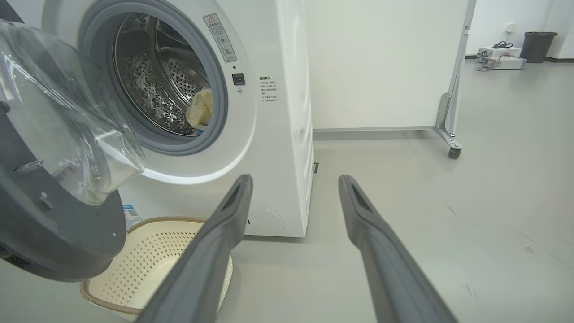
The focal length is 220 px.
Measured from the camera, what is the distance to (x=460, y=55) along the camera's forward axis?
86.0 centimetres

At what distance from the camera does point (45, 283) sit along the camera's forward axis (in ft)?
1.951

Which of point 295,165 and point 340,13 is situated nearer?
point 295,165

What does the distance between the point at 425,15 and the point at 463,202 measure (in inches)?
27.46

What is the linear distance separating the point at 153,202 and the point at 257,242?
0.322 metres

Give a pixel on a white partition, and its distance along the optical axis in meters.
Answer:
(380, 62), 0.898 meters

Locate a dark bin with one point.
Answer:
[537,46]

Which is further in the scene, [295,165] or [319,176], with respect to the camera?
[319,176]

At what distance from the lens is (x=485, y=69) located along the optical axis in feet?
6.584

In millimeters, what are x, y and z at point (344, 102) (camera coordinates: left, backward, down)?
(-260, -1004, -351)

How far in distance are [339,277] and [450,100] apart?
0.914 metres

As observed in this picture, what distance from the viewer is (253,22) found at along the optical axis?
34.0cm

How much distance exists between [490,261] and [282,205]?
21.16 inches

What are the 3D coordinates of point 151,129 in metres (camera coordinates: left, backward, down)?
(0.353, -0.565, -0.127)

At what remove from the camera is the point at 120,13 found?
379mm

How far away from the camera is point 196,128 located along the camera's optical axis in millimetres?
638

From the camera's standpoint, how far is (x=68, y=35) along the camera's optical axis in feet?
1.325

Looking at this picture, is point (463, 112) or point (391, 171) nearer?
point (391, 171)

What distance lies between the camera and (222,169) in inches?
20.75
